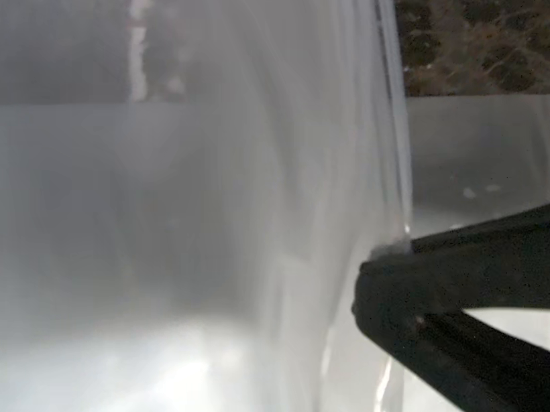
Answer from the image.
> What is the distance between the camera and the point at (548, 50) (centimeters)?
It's about 16.0 centimeters away.
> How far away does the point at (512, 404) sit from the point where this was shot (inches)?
2.9 inches.
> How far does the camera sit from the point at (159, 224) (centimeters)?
I'd estimate 16.0 centimeters.
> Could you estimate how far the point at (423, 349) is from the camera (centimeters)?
Around 8.6 centimeters.
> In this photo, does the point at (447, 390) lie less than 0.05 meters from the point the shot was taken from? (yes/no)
No
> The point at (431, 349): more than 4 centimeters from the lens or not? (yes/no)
Yes
